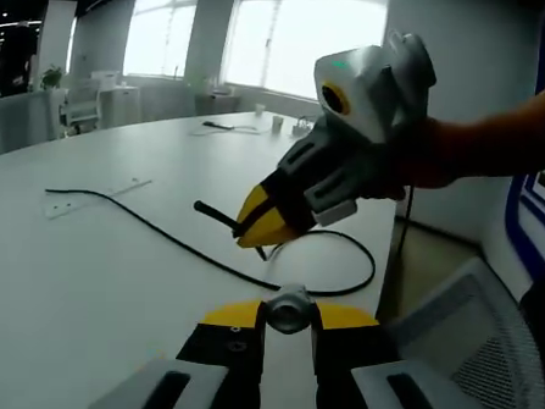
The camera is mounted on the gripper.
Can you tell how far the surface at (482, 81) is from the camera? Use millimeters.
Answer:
1547
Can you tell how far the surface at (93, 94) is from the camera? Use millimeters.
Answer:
2554
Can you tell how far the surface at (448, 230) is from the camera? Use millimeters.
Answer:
2224
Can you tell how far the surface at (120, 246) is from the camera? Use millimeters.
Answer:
383
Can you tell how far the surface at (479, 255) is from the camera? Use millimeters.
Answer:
2035
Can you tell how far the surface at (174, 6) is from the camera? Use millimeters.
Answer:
2855
